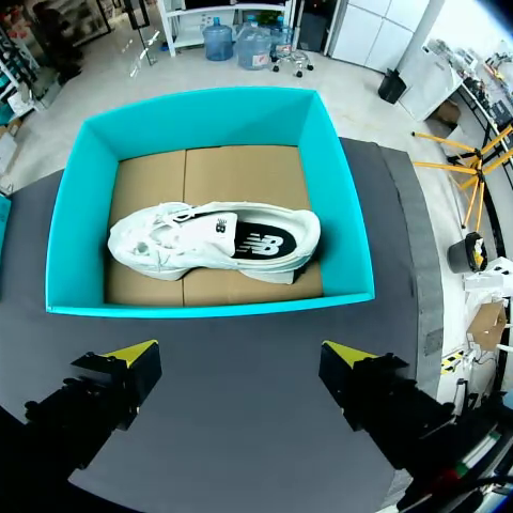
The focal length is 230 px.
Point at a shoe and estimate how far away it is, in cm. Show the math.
Position in the image: (216, 244)
Opposite edges: (213, 269), (215, 202)
Size in the image = √((215 − 213)² + (269 − 202)²) = 67 px
True size ≈ 7.5 cm
Depth = focal length × true size ÷ size in the image = 230 × 7.5 ÷ 67 = 25.7 cm
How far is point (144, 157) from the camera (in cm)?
37.1
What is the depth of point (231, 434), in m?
0.29
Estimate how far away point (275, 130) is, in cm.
33.3
